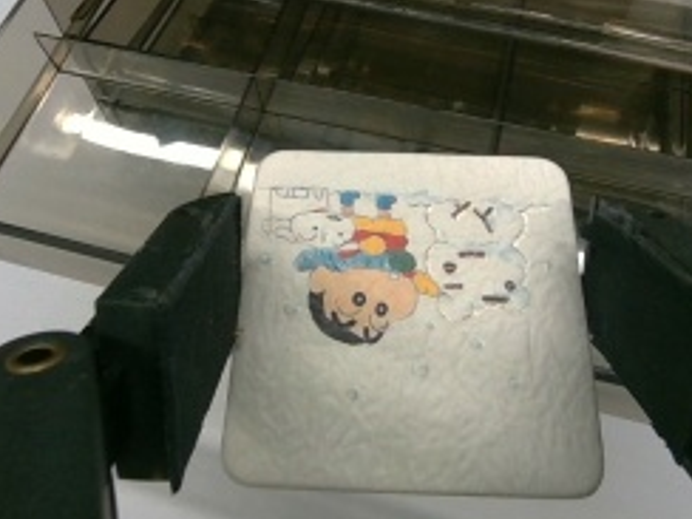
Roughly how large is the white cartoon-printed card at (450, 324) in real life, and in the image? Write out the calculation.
Real span: about 5.1 cm
Endpoints: (242, 318), (585, 328)
Apparent span = sqrt((585 - 242)^2 + (328 - 318)^2) = 343 px
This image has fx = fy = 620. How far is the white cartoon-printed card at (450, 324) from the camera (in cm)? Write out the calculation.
Distance = focal length * real span / apparent span = 620 * 5.1 / 343 = 9.2 cm
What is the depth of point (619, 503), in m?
0.195
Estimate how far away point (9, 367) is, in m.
0.062
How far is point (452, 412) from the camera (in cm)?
8.6
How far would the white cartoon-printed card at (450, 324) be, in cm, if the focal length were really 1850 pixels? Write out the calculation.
Distance = focal length * real span / apparent span = 1850 * 5.1 / 343 = 27.5 cm
